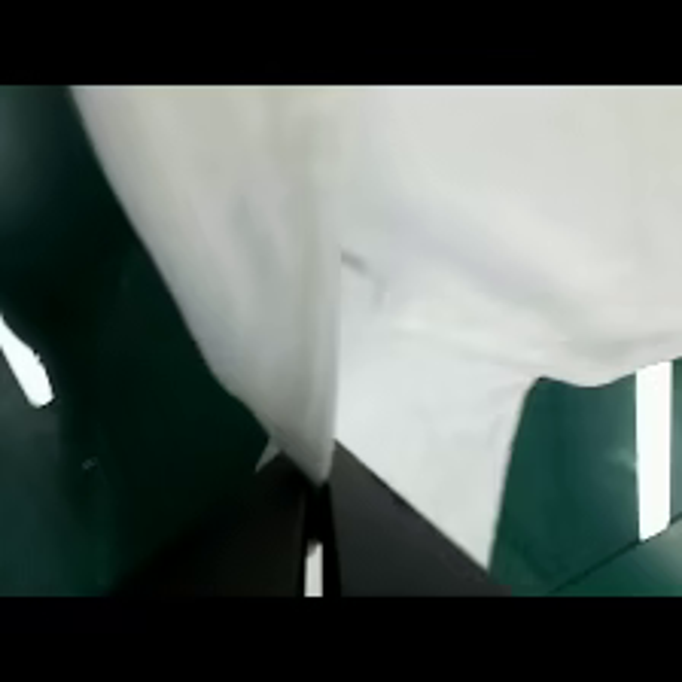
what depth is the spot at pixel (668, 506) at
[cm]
41.4 centimetres.
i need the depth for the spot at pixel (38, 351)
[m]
0.266 metres.
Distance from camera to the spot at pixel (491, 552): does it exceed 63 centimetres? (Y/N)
N.
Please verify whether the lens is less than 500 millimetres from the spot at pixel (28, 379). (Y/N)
Y.
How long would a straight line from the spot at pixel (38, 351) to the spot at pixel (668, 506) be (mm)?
346 millimetres.
